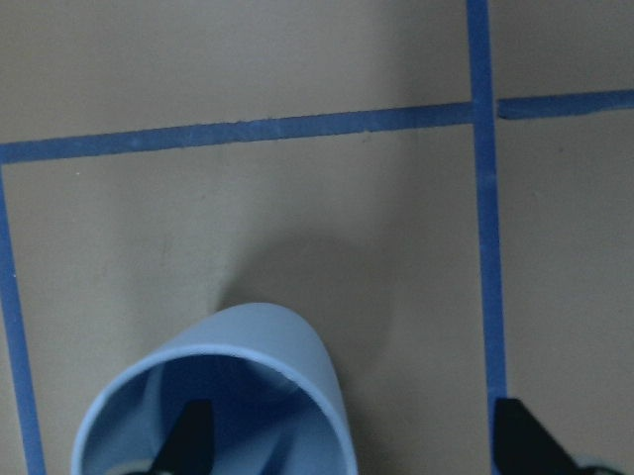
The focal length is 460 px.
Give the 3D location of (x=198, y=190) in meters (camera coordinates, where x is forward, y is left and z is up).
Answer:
(0.220, 0.059, 0.022)

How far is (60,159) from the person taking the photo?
0.22m

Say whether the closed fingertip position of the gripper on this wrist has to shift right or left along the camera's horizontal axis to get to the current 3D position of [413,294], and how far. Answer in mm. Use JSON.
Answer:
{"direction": "right", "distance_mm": 33}

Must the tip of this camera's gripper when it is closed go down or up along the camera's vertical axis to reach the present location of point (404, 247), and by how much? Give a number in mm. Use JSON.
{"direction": "up", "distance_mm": 53}

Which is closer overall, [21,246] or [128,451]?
[128,451]

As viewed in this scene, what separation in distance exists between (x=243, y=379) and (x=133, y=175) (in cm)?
11.3

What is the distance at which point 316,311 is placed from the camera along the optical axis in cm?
22.5

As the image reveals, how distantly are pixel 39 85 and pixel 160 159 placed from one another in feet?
0.22

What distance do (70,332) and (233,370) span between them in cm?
8.4

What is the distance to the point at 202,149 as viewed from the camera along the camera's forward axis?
0.22 metres

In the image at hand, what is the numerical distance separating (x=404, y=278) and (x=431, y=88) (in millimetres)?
91

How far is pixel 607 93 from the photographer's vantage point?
213 mm

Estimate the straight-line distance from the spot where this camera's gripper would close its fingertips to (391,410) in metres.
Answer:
0.08

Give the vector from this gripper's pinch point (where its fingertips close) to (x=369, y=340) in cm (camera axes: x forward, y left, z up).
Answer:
(6.6, -1.2, 0.7)

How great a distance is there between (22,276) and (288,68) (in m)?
0.17

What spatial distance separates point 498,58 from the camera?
0.21 m

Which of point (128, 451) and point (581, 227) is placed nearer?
point (128, 451)

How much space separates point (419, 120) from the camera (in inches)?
8.49

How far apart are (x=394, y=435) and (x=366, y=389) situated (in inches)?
1.11

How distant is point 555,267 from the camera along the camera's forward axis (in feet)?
0.73

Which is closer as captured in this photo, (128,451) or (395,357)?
(128,451)

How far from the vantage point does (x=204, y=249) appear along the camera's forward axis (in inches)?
8.79

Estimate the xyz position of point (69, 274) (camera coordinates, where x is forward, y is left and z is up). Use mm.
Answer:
(226, 124, -19)

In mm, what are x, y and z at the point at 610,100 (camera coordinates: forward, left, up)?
(214, -135, 64)

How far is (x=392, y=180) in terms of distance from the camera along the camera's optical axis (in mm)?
218
